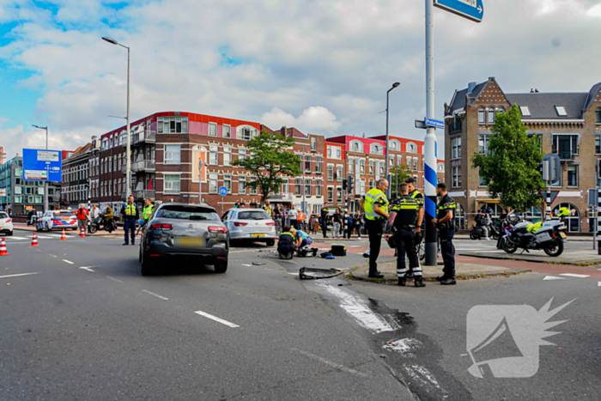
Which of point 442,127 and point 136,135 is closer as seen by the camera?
point 442,127

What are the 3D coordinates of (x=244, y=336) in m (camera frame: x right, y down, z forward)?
(-0.60, 1.44, 4.60)

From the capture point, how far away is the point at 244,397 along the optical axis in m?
3.11

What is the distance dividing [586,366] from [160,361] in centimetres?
371

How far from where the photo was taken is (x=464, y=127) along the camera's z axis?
44750mm

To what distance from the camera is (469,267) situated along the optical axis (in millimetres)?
9625

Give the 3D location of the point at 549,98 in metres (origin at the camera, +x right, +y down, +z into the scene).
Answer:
(26.31, -10.78, 45.72)

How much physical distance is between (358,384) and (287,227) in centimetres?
918

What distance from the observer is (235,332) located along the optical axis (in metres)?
4.73

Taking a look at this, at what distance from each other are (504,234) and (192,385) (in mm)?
13181

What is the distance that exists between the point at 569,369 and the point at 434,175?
6.26m

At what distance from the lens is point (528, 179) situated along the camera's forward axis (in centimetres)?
3391

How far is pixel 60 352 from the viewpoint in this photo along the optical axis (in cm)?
411

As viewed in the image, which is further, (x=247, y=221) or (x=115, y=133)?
(x=115, y=133)

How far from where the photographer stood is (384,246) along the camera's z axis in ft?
57.5

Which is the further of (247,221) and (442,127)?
(247,221)

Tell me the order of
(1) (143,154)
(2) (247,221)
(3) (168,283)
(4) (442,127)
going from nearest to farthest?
(3) (168,283) → (4) (442,127) → (2) (247,221) → (1) (143,154)

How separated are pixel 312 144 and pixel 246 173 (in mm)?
12775

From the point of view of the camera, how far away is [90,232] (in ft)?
85.8

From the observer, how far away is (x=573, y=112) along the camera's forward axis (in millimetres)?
44438

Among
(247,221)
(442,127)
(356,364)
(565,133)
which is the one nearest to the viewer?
(356,364)

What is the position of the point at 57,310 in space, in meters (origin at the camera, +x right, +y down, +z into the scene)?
(-3.25, 1.47, 5.80)

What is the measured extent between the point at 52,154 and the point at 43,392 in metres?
50.6
